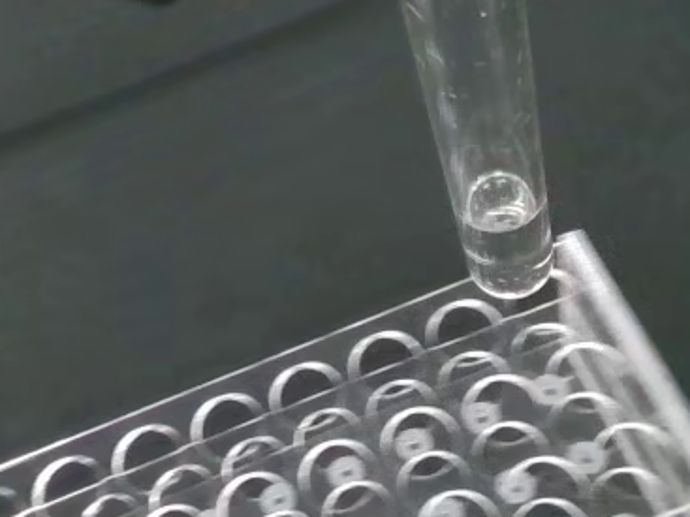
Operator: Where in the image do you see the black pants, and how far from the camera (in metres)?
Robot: I can't tell, because I don't see any black pants.
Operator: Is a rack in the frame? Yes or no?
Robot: yes
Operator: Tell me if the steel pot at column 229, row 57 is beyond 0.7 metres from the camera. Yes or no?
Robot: I don't see the steel pot anywhere in the frame.
